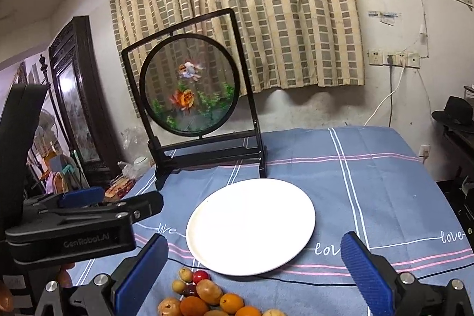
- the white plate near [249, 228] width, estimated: 252 millimeters.
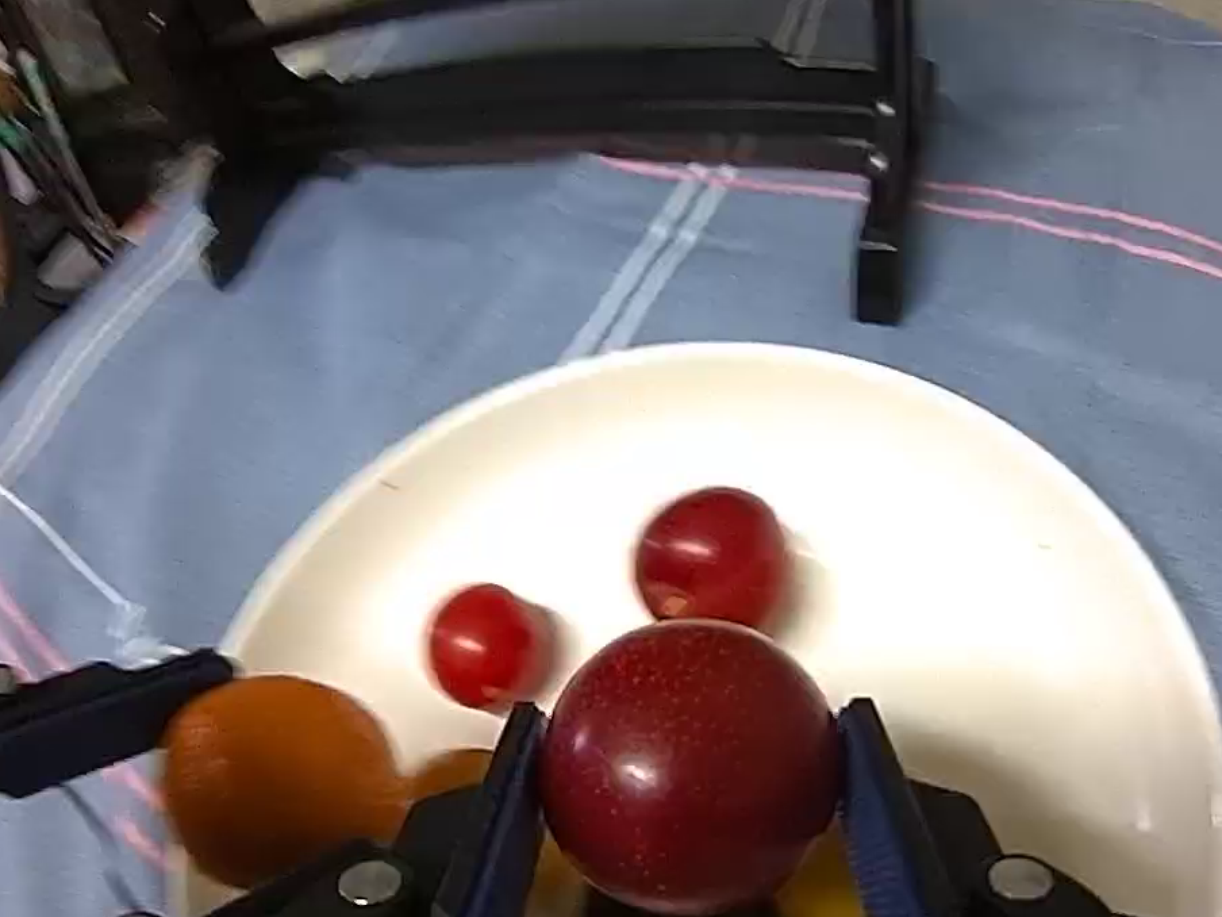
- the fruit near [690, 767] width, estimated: 39 millimeters.
